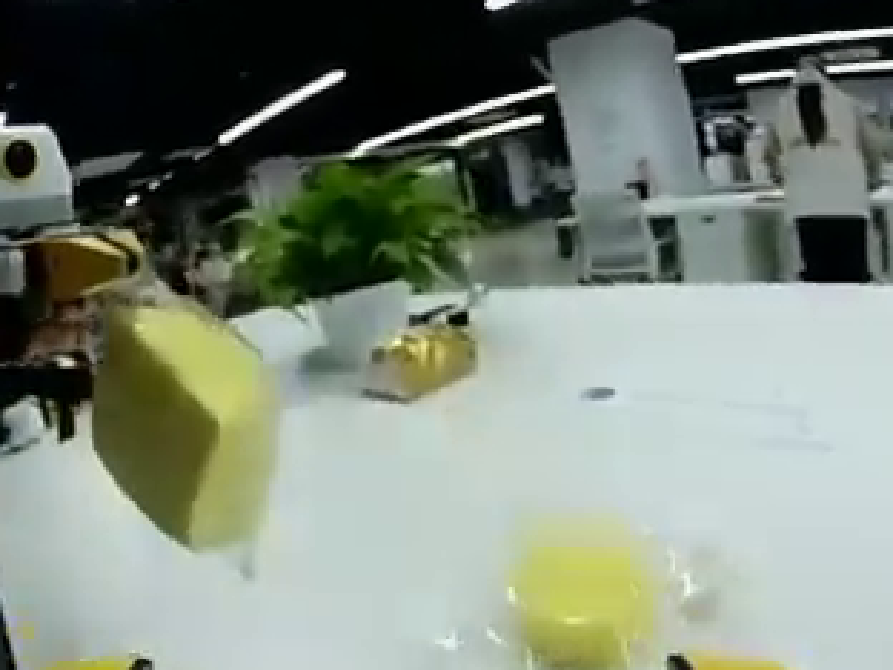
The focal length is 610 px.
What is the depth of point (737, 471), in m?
0.412
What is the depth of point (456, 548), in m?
0.416
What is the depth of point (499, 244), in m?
5.100
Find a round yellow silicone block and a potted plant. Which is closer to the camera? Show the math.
Round yellow silicone block: at (582, 582), depth ≈ 28.6 cm
Potted plant: at (364, 236), depth ≈ 87.7 cm
Compare the depths: 28.6 < 87.7
Answer: round yellow silicone block
